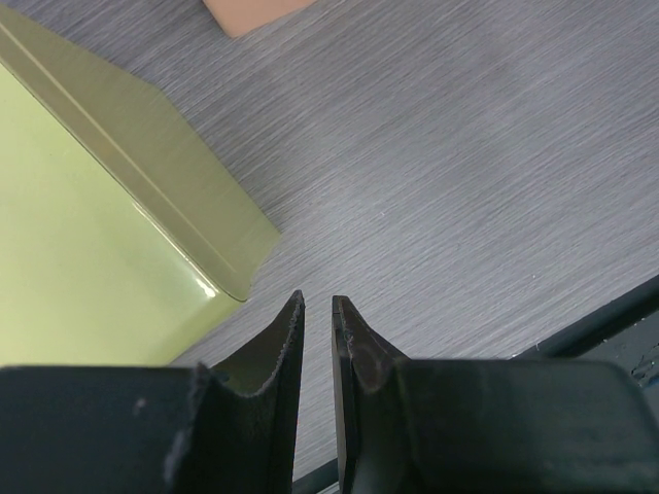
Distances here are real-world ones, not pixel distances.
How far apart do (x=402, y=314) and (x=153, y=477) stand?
33.4cm

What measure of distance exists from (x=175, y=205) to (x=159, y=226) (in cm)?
2.5

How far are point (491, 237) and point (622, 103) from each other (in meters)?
0.149

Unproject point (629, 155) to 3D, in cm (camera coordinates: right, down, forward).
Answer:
(24.9, -7.8, 33.2)

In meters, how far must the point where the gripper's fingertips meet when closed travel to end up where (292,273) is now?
0.196

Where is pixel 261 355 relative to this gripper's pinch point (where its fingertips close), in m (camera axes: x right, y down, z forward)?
(-0.012, 0.005, -0.062)

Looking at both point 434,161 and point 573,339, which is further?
point 573,339

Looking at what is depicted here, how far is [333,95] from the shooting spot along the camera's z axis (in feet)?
1.046

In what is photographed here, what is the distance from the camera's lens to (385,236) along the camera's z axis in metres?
0.339

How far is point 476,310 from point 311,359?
15.1 centimetres

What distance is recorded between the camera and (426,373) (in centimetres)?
3.7

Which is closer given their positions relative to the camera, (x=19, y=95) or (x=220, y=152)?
(x=19, y=95)

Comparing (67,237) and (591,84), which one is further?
(591,84)

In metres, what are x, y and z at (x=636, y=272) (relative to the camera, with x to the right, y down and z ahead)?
(0.268, 0.020, 0.350)

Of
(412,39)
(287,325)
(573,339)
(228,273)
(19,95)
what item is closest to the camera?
(287,325)

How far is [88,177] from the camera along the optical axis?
13.8 cm

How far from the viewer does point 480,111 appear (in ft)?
1.060

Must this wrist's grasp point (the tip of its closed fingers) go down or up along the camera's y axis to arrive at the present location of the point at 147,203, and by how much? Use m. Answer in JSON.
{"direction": "up", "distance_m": 0.035}

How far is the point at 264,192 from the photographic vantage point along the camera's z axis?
33.1cm

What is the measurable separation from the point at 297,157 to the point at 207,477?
307 millimetres

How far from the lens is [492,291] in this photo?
350 mm

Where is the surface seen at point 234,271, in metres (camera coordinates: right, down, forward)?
(-0.043, 0.010, 0.179)

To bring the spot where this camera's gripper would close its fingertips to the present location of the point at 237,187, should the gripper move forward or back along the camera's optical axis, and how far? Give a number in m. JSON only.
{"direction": "forward", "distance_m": 0.159}

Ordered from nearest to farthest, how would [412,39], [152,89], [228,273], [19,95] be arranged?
[19,95] → [228,273] → [152,89] → [412,39]

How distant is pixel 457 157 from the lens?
0.329 meters

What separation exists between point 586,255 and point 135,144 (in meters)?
0.355

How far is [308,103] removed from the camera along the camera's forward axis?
31.9cm
